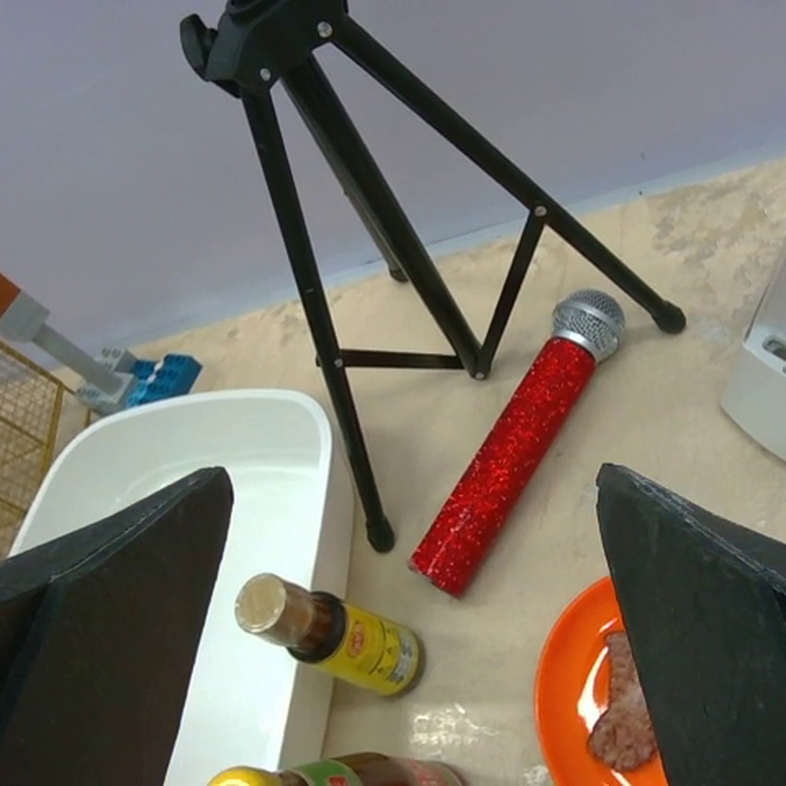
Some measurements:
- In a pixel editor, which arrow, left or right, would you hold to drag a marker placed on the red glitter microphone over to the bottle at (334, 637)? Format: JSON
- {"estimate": "left"}
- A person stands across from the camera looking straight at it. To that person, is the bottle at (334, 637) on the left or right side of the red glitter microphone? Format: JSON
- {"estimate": "right"}
